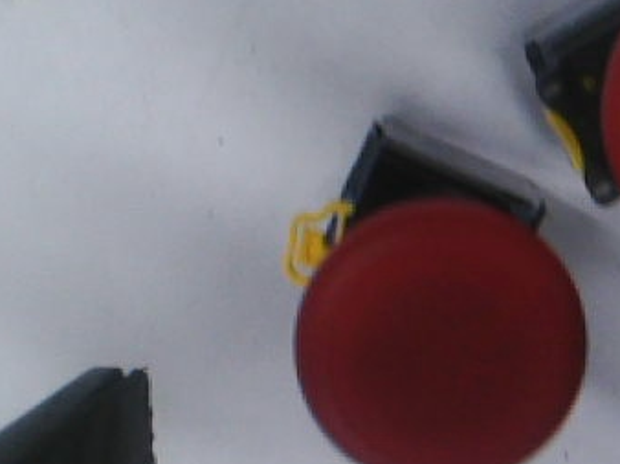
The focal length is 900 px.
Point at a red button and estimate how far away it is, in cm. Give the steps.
Location: (441, 331)
Endpoints: (339, 445), (541, 243)
Apparent size = sqrt((541 - 339)^2 + (445 - 243)^2) = 286 px
Actual size ≈ 3.7 cm
Depth = focal length * actual size / apparent size = 900 * 3.7 / 286 = 11.6 cm
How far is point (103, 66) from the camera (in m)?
0.179
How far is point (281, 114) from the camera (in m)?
0.182
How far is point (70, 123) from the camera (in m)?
0.181
